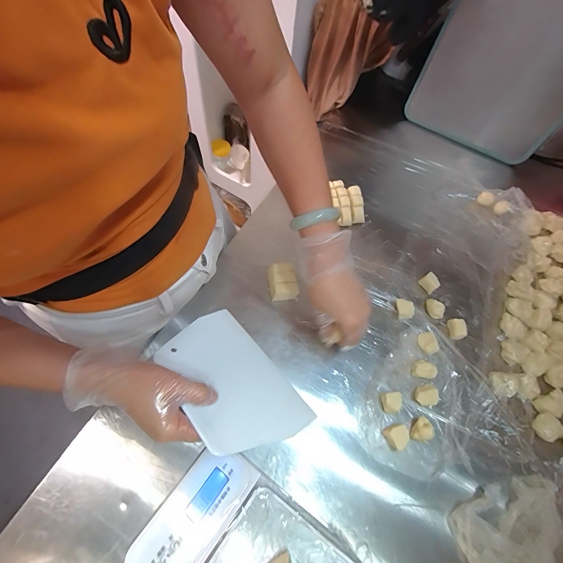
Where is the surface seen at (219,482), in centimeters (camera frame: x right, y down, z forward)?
(-7.3, 23.5, 37.2)

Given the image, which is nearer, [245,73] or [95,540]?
[245,73]

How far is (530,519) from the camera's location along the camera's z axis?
0.403m

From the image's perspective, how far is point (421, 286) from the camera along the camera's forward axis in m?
0.551

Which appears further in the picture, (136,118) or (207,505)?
(207,505)

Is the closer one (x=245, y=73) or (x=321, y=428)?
(x=245, y=73)

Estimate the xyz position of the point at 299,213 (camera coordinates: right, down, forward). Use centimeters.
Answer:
(2.1, -8.0, 37.5)

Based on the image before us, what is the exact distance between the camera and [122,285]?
0.350 m

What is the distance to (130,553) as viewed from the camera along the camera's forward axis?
347 mm

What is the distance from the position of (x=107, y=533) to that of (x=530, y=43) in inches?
39.69

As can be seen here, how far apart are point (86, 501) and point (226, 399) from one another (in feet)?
0.723

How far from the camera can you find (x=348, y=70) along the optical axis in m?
0.724

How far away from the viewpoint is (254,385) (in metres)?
0.380

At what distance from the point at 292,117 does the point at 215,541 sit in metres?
0.462

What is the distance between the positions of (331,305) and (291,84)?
0.248m

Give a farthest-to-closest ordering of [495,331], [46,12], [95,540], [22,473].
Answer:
[22,473] → [495,331] → [95,540] → [46,12]

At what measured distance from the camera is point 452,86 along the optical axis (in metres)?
0.706

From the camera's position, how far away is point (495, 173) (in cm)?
72.4

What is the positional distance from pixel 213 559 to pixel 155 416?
0.169 meters

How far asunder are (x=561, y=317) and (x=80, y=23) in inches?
28.04

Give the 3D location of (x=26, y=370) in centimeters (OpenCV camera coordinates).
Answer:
(-23.3, 8.1, 29.0)

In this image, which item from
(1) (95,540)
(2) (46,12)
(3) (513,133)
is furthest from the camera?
(3) (513,133)

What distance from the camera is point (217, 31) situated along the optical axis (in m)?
0.257
